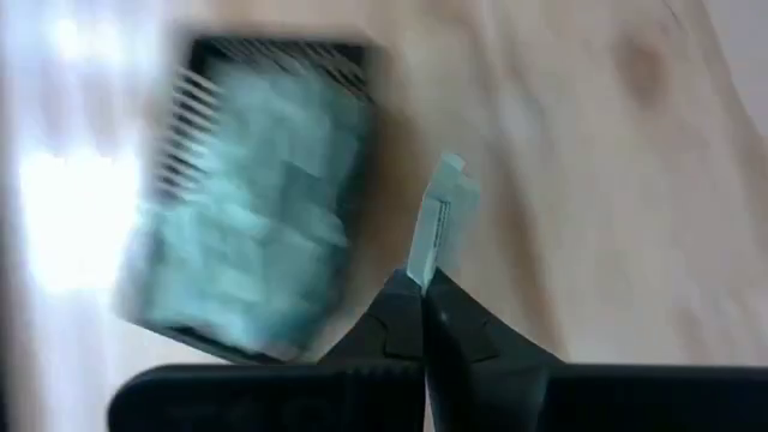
Lateral shift needed to align the end effector with the basket at pixel <259, 216>?
6.5 centimeters to the left
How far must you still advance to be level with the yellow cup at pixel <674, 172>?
not visible
Give the pixel coordinates of a sachet.
<423, 267>
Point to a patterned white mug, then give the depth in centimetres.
not visible
